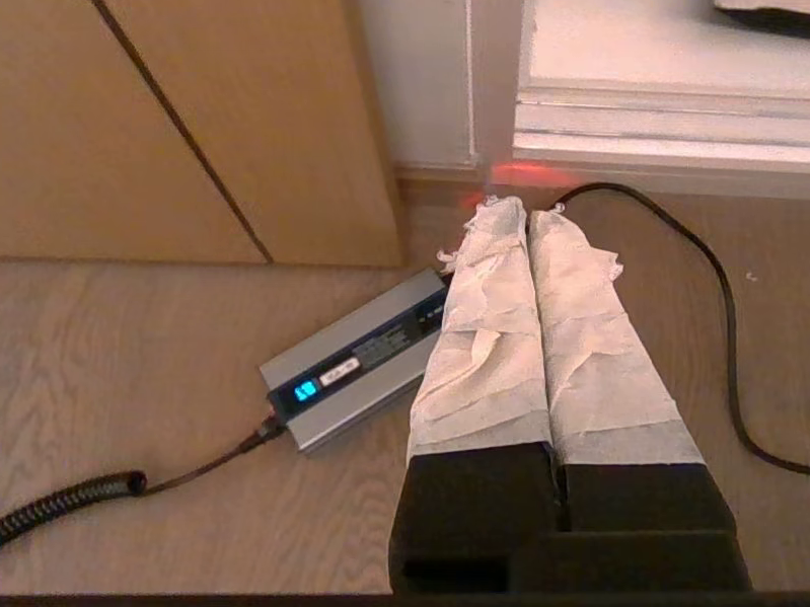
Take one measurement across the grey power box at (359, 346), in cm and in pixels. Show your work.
True size ≈ 10.2 cm
Edge pixels: (343, 318), (390, 398)
Size in pixels = √((390 − 343)² + (398 − 318)²) = 93 px
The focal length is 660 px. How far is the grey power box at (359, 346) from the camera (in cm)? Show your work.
Distance from the camera = focal length × true size ÷ size in pixels = 660 × 10.2 ÷ 93 = 72.4 cm
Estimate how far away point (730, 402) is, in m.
0.72
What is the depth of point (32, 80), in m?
0.50
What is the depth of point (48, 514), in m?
0.67
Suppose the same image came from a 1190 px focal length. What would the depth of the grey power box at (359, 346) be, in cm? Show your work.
Distance from the camera = focal length × true size ÷ size in pixels = 1190 × 10.2 ÷ 93 = 130.5 cm
